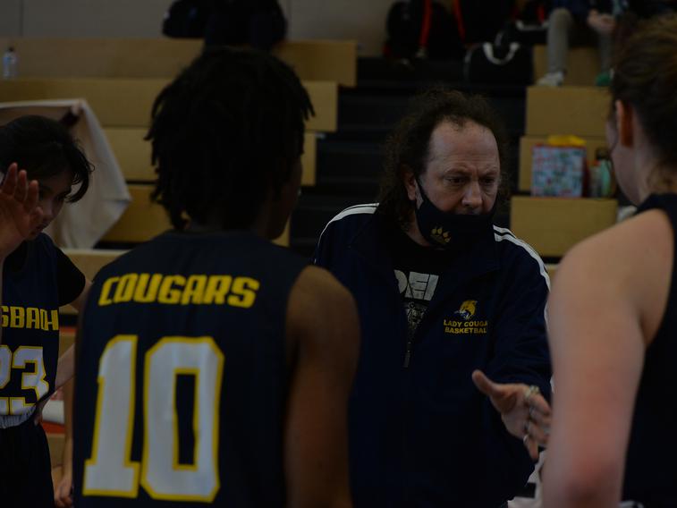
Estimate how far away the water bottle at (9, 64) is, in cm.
1453.3
